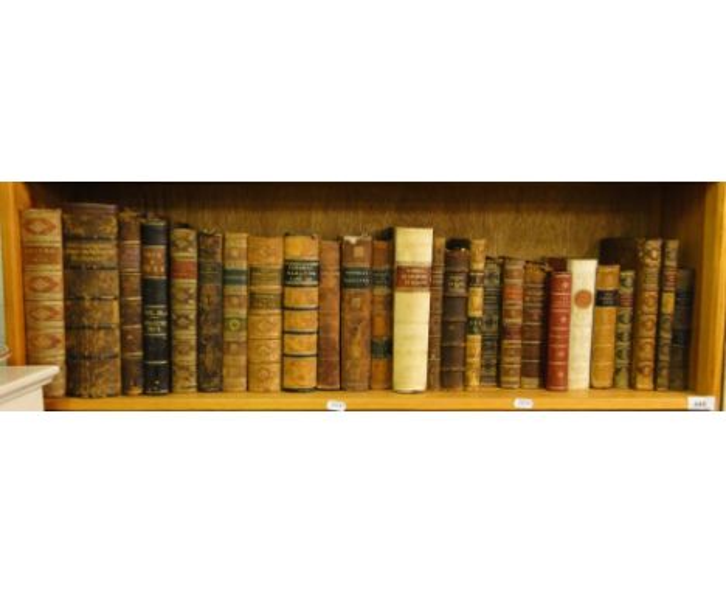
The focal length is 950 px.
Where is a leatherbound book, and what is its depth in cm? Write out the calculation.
Pixel: (92, 300)
Edges: (89, 204), (95, 396)
Size in the image = sqrt((95 - 89)^2 + (396 - 204)^2) = 192 px
Real size ≈ 25.6 cm
Depth = focal length * real size / size in the image = 950 * 25.6 / 192 = 126.7 cm
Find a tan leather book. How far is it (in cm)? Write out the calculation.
Pixel: (411, 308)
Edges: (408, 391), (414, 228)
Size in the image = sqrt((414 - 408)^2 + (391 - 228)^2) = 163 px
Real size ≈ 22.2 cm
Depth = focal length * real size / size in the image = 950 * 22.2 / 163 = 129.4 cm
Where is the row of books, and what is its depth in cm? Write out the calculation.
Pixel: (338, 311)
Edges: (27, 297), (687, 325)
Size in the image = sqrt((687 - 27)^2 + (325 - 297)^2) = 661 px
Real size ≈ 91.3 cm
Depth = focal length * real size / size in the image = 950 * 91.3 / 661 = 131.2 cm
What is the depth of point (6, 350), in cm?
123.6
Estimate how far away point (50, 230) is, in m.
1.237
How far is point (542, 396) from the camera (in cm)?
131.2
